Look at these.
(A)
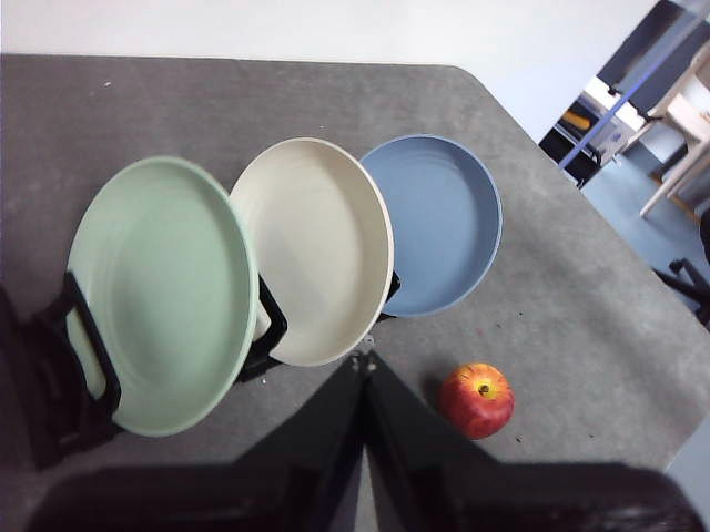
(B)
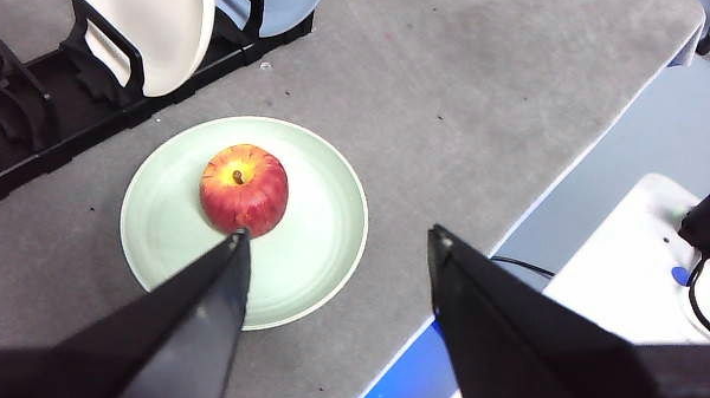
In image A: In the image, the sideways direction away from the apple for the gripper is left.
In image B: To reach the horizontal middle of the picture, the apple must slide right.
